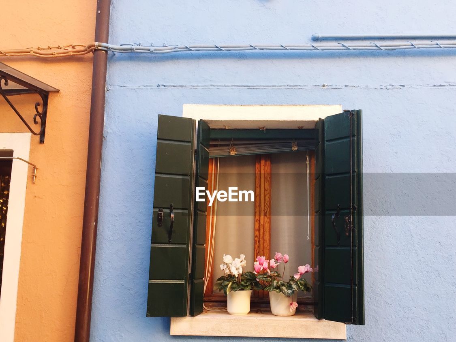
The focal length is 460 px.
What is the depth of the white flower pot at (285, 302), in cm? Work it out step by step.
Endpoints: (269, 304), (297, 304)
Real size: about 21.9 cm
Size in the image = 297 - 269 = 28 px
Depth = focal length * real size / size in the image = 460 * 21.9 / 28 = 359.8 cm
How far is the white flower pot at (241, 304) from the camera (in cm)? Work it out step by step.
Endpoints: (239, 290), (239, 315)
Real size: about 19.7 cm
Size in the image = 315 - 290 = 25 px
Depth = focal length * real size / size in the image = 460 * 19.7 / 25 = 362.5 cm
